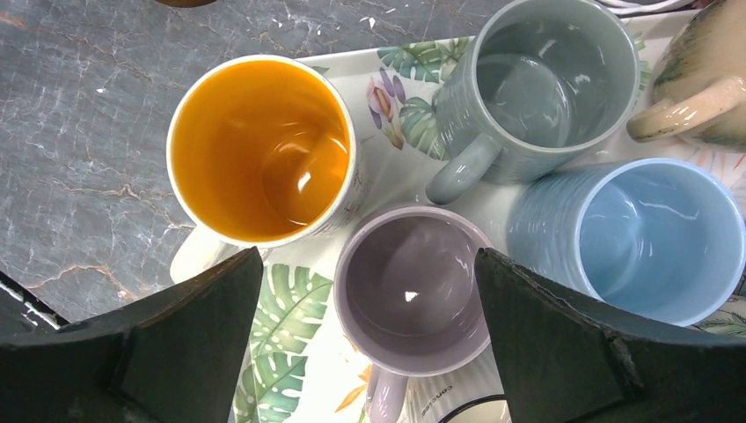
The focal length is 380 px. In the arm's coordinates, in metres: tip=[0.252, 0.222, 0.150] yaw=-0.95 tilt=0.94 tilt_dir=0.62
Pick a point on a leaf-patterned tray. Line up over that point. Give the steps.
Leaf-patterned tray: pixel (306, 369)
Spot straight below the gripper: (370, 245)
Error right in the picture: about -0.049 m
Error up in the picture: about -0.094 m
Picture right, in the arm's axes = (cos(yaw), sin(yaw)) = (cos(-0.95), sin(-0.95)) = (0.582, -0.813)
Picture up, in the arm's axes = (-sin(yaw), cos(yaw)) = (0.813, 0.582)
Move = error right * picture right + error up * picture up = -0.049 * (0.582, -0.813) + (-0.094) * (0.813, 0.582) = (-0.105, -0.015) m
Goal = tip + move = (0.252, 0.222) + (-0.105, -0.015) = (0.147, 0.207) m
Distance to move = sqrt((-0.105)^2 + (-0.015)^2) = 0.106 m
Lined up already (within 0.02 m)? 0.106 >= 0.02, so no
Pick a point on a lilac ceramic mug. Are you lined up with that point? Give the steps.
Lilac ceramic mug: pixel (407, 303)
Spot straight below the gripper: (370, 245)
Error right in the picture: about 0.027 m
Error up in the picture: about -0.044 m
Picture right, in the arm's axes = (cos(yaw), sin(yaw)) = (cos(-0.95), sin(-0.95)) = (0.582, -0.813)
Picture up, in the arm's axes = (-sin(yaw), cos(yaw)) = (0.813, 0.582)
Move = error right * picture right + error up * picture up = 0.027 * (0.582, -0.813) + (-0.044) * (0.813, 0.582) = (-0.020, -0.048) m
Goal = tip + move = (0.252, 0.222) + (-0.020, -0.048) = (0.232, 0.174) m
Distance to move = sqrt((-0.020)^2 + (-0.048)^2) = 0.052 m
Lined up (within 0.02 m)? 0.052 >= 0.02, so no
